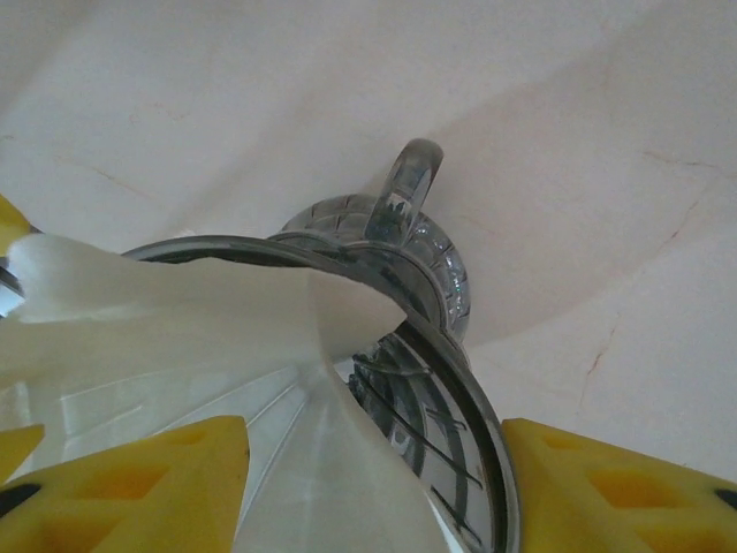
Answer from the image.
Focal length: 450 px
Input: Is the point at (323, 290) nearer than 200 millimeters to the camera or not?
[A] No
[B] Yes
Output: B
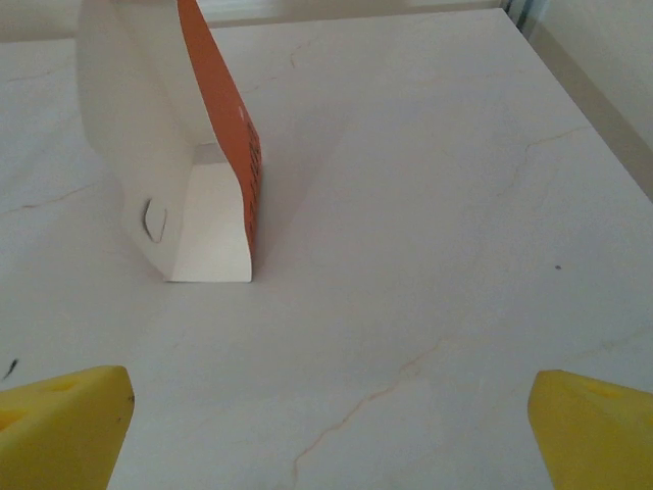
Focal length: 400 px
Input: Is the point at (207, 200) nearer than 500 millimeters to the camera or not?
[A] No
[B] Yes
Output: B
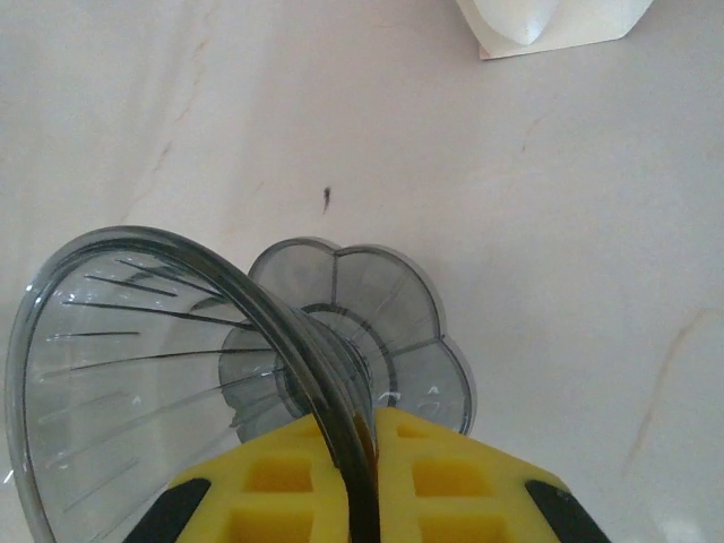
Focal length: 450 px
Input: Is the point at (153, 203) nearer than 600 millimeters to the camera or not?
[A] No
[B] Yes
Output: B
